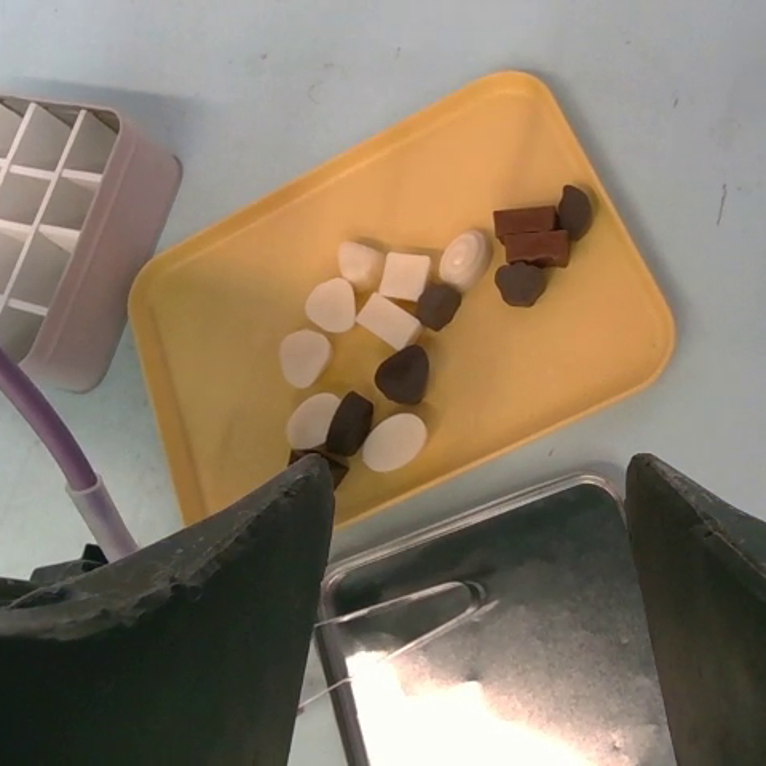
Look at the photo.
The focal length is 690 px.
can u tell if the chocolate at column 401, row 375 is left or right of gripper
Answer: left
What's the range from the camera to the chocolate at column 401, row 375? No need to be exact.
Answer: 386 mm
lateral offset of the yellow tray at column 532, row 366 from the gripper fingers? No need to be exact.
Answer: 30 mm right
How far past the fingertips, in the pointing direction, is the yellow tray? No need to be exact.
Answer: 172 mm
